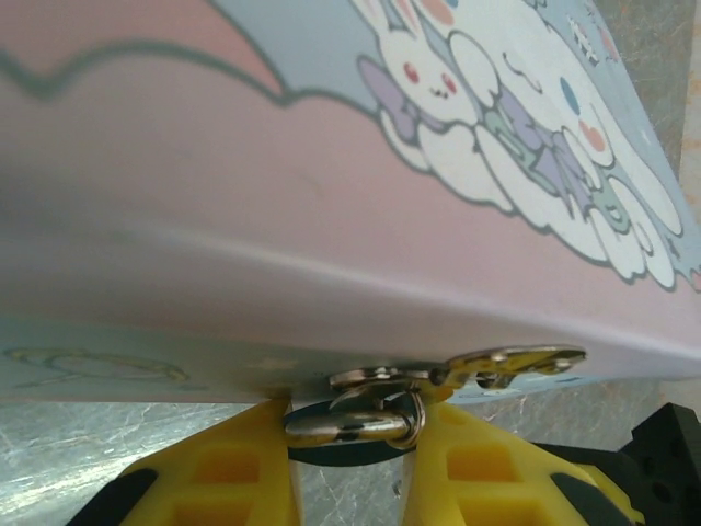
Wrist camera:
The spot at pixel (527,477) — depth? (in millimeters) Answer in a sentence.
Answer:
The distance from the camera to the spot at pixel (527,477) is 62 millimeters.
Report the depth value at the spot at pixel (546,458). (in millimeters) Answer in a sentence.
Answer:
Seen from the camera, the spot at pixel (546,458) lies at a depth of 66 millimeters.
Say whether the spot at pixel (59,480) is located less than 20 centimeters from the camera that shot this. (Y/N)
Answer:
Y
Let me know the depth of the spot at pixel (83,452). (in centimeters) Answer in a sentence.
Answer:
The distance between the lens and the spot at pixel (83,452) is 13.0 centimeters.
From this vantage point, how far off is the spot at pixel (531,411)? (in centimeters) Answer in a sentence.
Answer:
The z-distance from the camera to the spot at pixel (531,411) is 31.3 centimeters.
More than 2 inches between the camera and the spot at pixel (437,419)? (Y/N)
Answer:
Y
